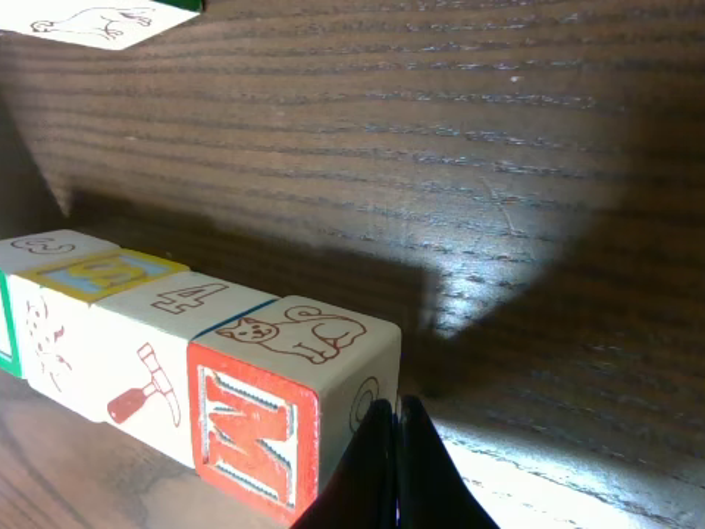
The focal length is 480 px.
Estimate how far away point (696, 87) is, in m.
0.067
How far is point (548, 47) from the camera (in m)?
0.075
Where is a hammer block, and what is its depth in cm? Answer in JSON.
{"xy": [146, 321], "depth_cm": 8.9}
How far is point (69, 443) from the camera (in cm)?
18.3
